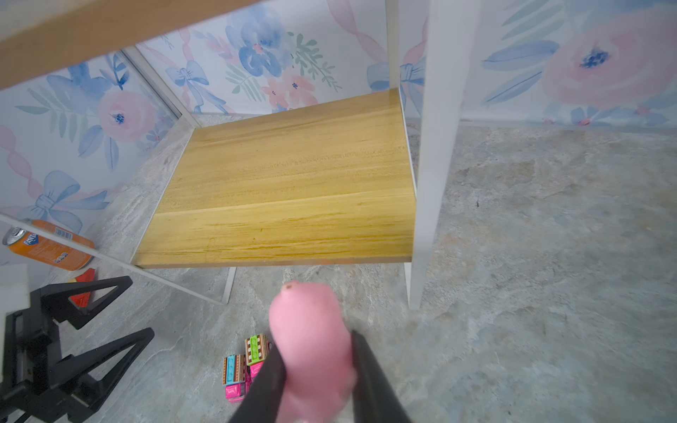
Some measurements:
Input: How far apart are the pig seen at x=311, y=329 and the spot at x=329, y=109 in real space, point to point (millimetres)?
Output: About 263 millimetres.
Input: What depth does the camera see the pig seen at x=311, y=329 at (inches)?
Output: About 3.1 inches.
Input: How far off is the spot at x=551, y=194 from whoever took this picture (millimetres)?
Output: About 335 millimetres.
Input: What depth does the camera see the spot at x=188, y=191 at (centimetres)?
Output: About 28.3 centimetres.
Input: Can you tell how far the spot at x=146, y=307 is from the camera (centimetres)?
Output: About 41.6 centimetres.
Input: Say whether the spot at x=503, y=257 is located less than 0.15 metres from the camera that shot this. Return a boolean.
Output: False
